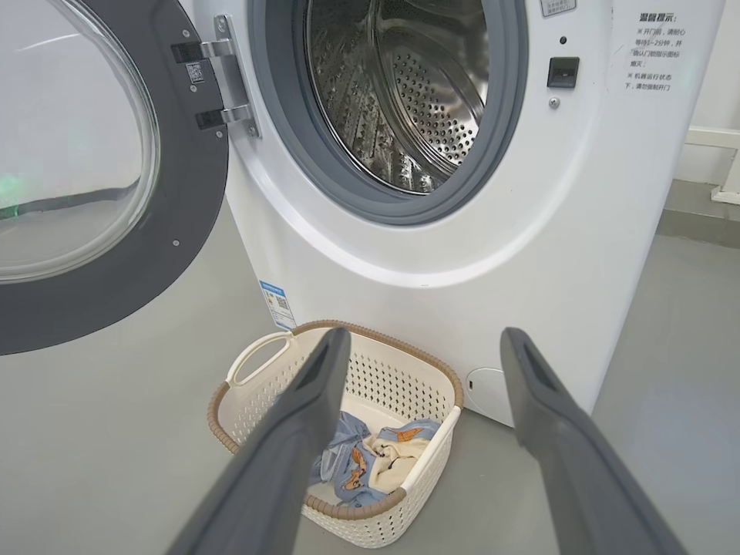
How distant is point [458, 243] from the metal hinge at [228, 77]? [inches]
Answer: roughly 13.2 in
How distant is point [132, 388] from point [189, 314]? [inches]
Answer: roughly 7.9 in
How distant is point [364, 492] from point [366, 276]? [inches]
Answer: roughly 10.1 in
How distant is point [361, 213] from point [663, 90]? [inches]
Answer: roughly 13.1 in
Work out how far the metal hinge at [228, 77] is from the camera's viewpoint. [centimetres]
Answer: Roughly 46.7 cm.
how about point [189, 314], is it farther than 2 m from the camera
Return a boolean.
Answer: False
